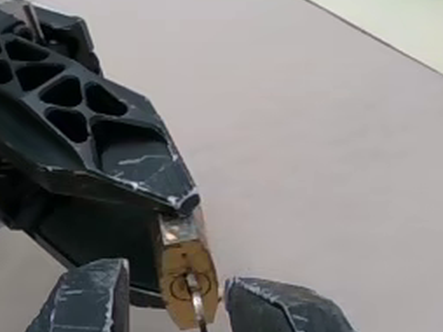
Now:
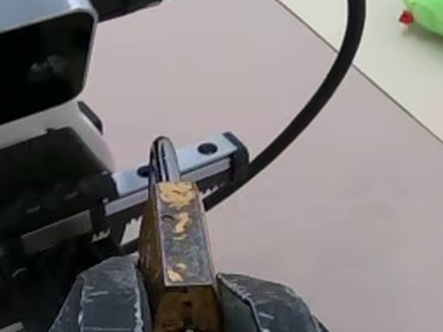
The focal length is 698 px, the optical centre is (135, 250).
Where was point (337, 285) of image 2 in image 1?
[334, 239]
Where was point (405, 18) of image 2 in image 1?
out of view
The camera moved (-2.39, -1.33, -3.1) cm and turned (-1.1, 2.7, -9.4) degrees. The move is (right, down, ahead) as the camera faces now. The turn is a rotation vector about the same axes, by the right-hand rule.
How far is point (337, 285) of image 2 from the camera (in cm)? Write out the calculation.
Match in image 1: (334, 239)
Lens distortion: small
Corrected for the turn = (334, 239) rotated by (1.1, -2.7, 9.4) degrees = (299, 255)
Disparity in x = 299 − 337 = -38 px
Pixels from centre = 299 − 135 = 164 px
Depth = (focal length × move right − pixels from centre × move ahead) ÷ disparity = (698 × (-2.39) − 164 × (-3.1)) ÷ (-38) = (-1668.22 − (-508.4)) ÷ (-38) = -1159.82 ÷ (-38) = 30.5 cm
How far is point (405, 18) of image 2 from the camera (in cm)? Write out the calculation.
Match in image 1: out of view, so can't triangulate
Depth ≈ 45.6 cm
